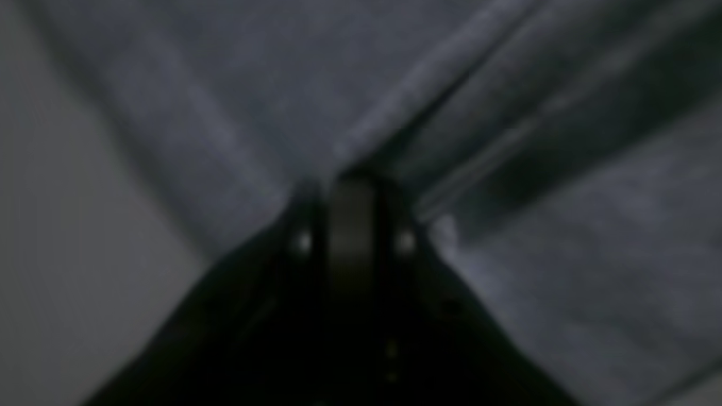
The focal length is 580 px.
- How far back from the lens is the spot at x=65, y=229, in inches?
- 6.7 inches.
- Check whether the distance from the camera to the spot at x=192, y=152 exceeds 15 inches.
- No.
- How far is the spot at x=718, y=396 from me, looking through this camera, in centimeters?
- 11.8 centimeters.
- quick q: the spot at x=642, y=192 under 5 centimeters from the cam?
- No.
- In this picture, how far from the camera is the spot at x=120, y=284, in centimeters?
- 16.3 centimeters.
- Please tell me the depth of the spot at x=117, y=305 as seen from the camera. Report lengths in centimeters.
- 16.3 centimeters.
